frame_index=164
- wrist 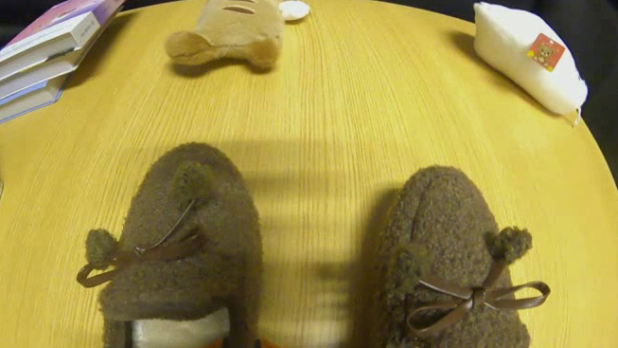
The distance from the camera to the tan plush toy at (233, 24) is 28.2 centimeters.
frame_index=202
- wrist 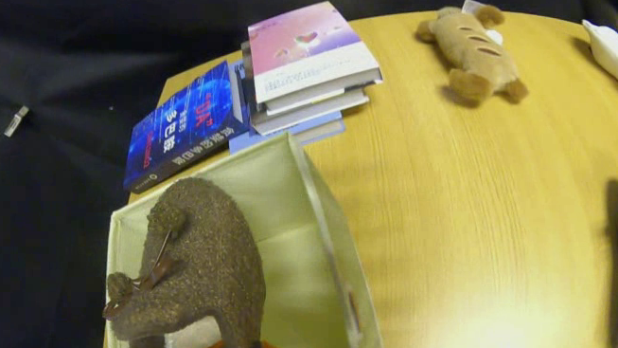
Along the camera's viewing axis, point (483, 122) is 37.3 centimeters out.
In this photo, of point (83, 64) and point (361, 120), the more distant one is point (83, 64).
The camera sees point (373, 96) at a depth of 45.8 centimeters.
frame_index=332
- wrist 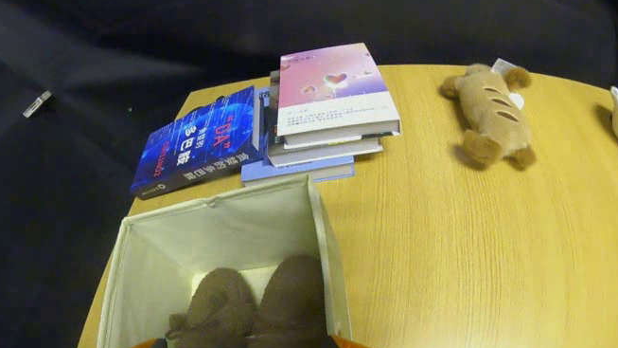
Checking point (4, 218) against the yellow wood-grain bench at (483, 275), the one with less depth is the yellow wood-grain bench at (483, 275).
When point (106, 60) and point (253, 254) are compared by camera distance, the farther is point (106, 60).
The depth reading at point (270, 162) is 45.2 centimeters.
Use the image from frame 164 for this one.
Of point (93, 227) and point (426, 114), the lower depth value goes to point (93, 227).
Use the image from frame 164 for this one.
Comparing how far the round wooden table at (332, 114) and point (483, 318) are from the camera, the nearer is point (483, 318).
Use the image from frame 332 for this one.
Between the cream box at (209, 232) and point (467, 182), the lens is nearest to the cream box at (209, 232).
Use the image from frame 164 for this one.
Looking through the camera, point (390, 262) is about 14.3 centimeters away.
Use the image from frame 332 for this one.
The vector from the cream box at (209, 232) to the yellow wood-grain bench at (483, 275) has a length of 31.9 centimeters.
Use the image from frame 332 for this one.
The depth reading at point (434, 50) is 61.6 centimeters.
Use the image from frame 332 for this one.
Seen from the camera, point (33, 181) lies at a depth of 61.4 centimeters.
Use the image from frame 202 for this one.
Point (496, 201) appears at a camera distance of 31.7 centimeters.
